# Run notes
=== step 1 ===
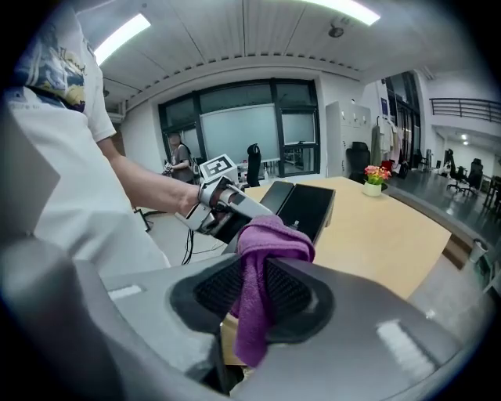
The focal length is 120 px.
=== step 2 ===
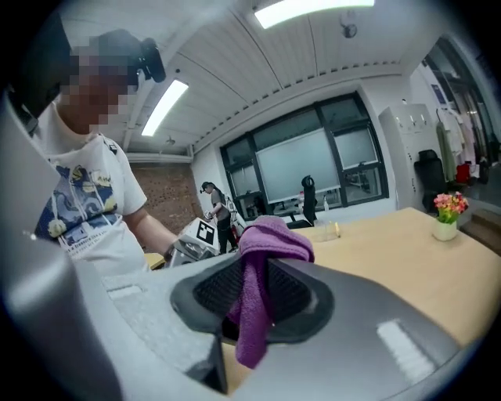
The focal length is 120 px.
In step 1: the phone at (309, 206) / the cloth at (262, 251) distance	12.2 centimeters
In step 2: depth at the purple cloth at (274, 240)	9.9 centimeters
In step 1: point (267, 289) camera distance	9.0 centimeters
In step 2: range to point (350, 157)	180.1 centimeters
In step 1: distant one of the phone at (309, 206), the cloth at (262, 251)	the phone
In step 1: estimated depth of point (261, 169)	259.0 centimeters
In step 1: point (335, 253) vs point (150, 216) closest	point (335, 253)
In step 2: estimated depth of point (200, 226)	27.9 centimeters
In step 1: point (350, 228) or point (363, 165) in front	point (350, 228)
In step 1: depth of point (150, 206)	21.9 centimeters
